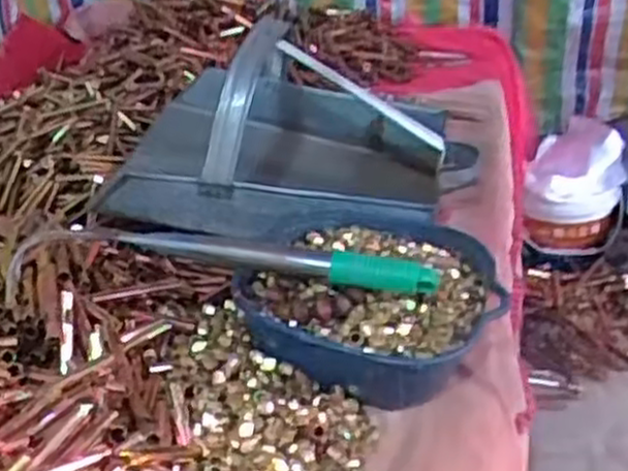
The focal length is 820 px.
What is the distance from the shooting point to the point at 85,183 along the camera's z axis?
3.322 feet

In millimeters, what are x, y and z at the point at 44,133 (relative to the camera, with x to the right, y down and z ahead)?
(-359, -136, 1072)

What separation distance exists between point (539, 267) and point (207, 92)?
2.862ft

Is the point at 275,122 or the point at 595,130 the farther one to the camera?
the point at 595,130

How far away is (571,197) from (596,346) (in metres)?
0.329

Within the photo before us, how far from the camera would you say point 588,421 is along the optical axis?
1.375 m

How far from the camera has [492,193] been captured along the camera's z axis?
3.608ft

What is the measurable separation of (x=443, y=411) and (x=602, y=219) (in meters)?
1.154

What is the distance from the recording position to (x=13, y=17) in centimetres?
165.9

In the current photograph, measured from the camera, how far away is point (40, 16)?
1724 millimetres

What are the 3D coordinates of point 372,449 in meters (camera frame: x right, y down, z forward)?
(0.045, 0.168, 0.644)

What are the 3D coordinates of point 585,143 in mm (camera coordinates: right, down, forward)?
(568, -194, 1774)

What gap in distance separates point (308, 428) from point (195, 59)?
0.879m

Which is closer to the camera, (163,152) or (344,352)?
(344,352)

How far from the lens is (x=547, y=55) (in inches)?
75.01

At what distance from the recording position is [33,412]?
1.843 feet

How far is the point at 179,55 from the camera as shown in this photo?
4.410ft

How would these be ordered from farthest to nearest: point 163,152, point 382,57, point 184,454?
point 382,57
point 163,152
point 184,454

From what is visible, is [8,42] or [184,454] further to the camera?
[8,42]

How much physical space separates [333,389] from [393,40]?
113.3cm

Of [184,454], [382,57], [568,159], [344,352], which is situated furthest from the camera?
[568,159]

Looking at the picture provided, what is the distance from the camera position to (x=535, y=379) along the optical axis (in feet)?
4.783

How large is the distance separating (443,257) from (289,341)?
18.8 centimetres
